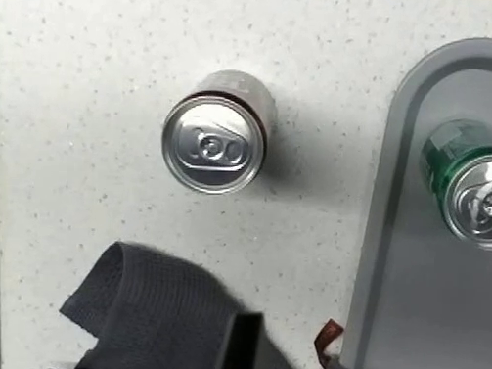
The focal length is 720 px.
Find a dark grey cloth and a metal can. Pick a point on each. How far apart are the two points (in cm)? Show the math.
Dark grey cloth: at (154, 307), depth: about 49.4 cm
Metal can: at (219, 124), depth: about 37.4 cm
Difference in the image plane: about 12.0 cm
Depth difference = 49.4 - 37.4 = 12.0 cm
Total distance = sqrt(difference in the image plane^2 + depth difference^2) = sqrt(12.0^2 + 12.0^2) = 17.0 cm
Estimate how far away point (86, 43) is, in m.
0.456
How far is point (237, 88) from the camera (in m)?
0.393
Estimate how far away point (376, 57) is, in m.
0.458
